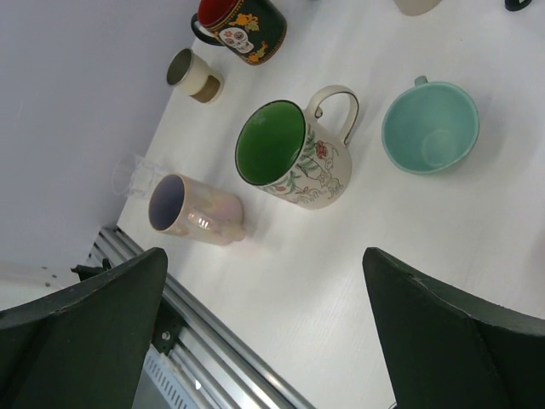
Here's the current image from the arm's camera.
[request] Scanning the photo from the right edge inward, does the beige cup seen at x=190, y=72 show up earlier than the green-lined mug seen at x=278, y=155?
[reply] No.
[request] With image rows numbered from the top starting at zero, is the row number of the green-lined mug larger than that of the beige cup?
[reply] Yes.
[request] To avoid crossing, the arm entering from the image's right edge should take which object, the beige cup or the green-lined mug?
[reply] The green-lined mug.
[request] Scanning the photo bottom row first and moving up, which gets encountered later, the beige cup or the green-lined mug?
[reply] The beige cup.
